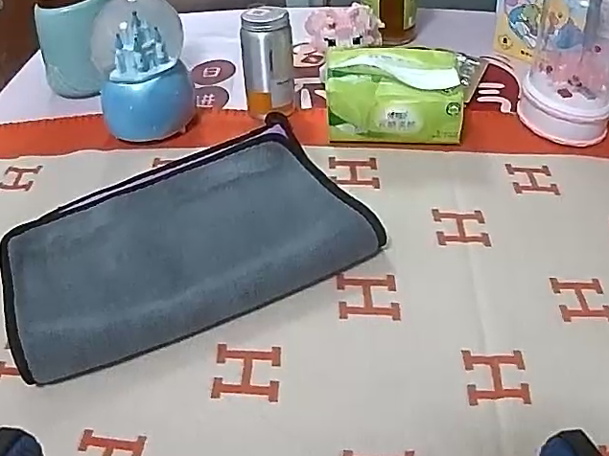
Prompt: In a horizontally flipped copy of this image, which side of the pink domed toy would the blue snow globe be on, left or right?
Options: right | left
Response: right

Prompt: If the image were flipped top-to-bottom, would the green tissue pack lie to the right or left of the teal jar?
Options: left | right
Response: right

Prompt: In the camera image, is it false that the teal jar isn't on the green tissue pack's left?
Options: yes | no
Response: yes

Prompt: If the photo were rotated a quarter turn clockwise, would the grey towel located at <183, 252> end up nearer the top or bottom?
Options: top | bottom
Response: top

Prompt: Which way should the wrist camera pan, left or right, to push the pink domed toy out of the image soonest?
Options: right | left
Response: left

